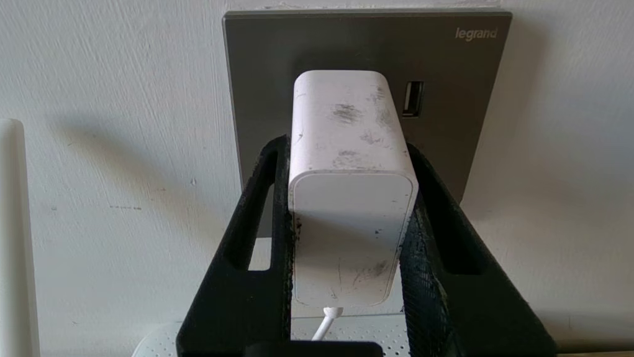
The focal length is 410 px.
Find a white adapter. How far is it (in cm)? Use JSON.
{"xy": [350, 188], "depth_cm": 9.4}
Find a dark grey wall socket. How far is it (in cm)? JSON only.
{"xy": [448, 75], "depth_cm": 13.0}
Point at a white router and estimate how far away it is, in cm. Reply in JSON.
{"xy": [157, 356], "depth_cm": 18.9}
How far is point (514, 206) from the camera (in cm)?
16.9
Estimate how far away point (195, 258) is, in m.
0.18
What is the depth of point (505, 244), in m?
0.18
